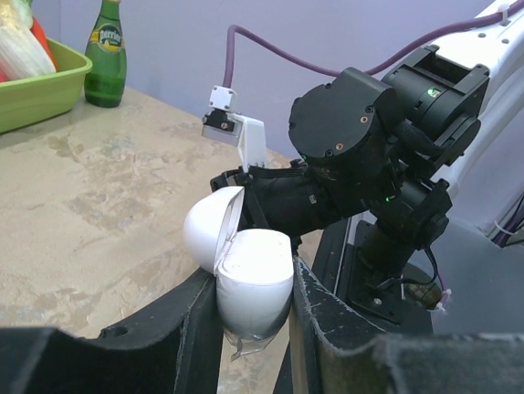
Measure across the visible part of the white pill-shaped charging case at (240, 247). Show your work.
Actual size ≈ 4.9 cm
Endpoints: (214, 192), (279, 329)
Size in the image = √((279 − 214)² + (329 − 192)²) = 152 px
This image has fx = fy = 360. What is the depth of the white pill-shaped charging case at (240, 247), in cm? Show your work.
Distance from the camera = focal length × actual size / size in the image = 360 × 4.9 / 152 = 11.6 cm
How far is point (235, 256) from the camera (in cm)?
11.0
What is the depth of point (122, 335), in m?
0.07
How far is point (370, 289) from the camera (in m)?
0.45
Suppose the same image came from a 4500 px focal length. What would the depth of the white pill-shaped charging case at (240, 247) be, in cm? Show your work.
Distance from the camera = focal length × actual size / size in the image = 4500 × 4.9 / 152 = 145.1 cm
